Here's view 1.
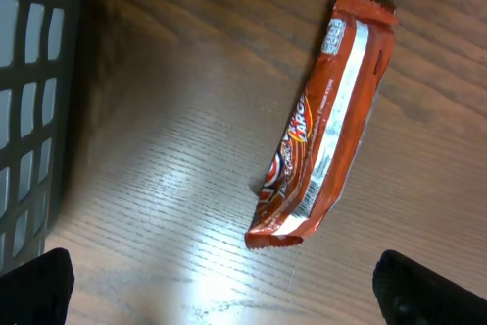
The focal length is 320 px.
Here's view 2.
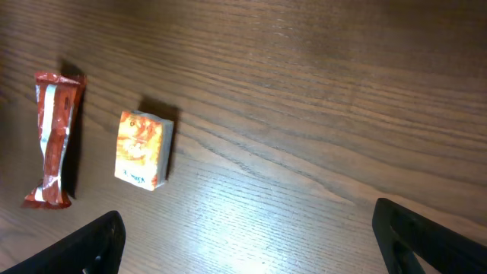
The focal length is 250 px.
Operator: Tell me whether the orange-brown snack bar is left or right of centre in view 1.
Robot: right
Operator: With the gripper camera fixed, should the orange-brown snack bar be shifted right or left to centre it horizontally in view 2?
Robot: right
